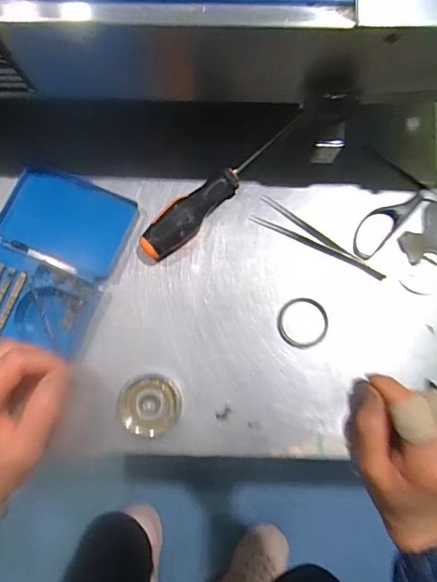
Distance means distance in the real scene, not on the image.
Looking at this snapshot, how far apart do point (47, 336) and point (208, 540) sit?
81.3 centimetres

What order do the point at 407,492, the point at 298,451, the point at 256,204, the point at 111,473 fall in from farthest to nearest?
1. the point at 111,473
2. the point at 256,204
3. the point at 298,451
4. the point at 407,492

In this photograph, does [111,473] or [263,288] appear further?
[111,473]

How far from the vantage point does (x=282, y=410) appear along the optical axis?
1.242 feet

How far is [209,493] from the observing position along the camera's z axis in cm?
102.3

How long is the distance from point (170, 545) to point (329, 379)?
2.665 feet

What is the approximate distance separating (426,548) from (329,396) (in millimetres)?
127

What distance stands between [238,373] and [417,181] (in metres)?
0.23

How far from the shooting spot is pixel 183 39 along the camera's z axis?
17.20 inches

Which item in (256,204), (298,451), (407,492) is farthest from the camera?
(256,204)

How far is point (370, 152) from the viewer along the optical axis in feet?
1.34

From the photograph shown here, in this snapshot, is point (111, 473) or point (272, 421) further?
point (111, 473)

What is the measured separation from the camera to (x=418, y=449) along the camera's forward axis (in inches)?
12.53

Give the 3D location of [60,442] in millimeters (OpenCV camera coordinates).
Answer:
(-127, 122, 374)

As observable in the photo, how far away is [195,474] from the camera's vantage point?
1.03 metres

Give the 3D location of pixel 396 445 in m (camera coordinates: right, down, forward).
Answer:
(0.128, 0.110, 0.334)

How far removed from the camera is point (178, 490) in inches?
40.35

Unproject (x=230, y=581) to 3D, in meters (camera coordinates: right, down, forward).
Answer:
(0.025, 0.609, 0.975)

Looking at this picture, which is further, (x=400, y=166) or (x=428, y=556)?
(x=400, y=166)

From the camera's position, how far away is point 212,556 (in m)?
1.00

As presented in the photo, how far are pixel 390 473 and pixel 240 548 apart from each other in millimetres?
782

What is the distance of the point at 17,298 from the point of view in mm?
373

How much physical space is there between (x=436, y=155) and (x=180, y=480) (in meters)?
0.86
